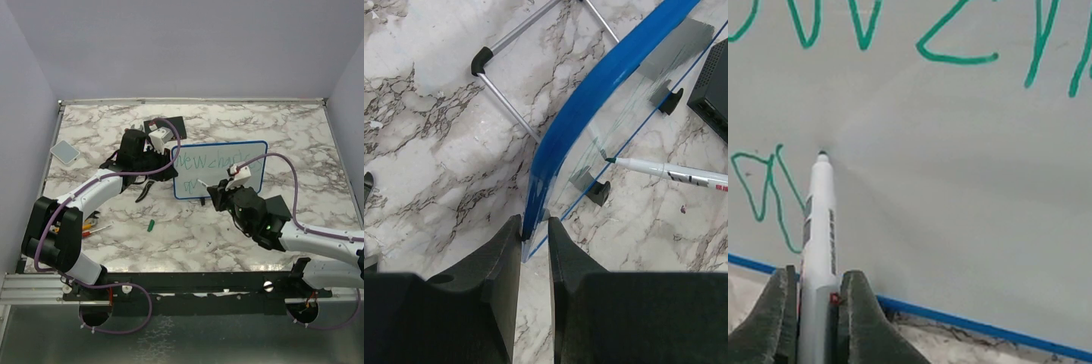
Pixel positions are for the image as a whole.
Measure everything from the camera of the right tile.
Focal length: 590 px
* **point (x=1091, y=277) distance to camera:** 21 cm
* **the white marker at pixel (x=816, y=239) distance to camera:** 16 cm
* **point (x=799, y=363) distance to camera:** 10 cm
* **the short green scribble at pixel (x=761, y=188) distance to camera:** 24 cm
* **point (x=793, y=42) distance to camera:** 19 cm
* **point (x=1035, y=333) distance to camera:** 24 cm
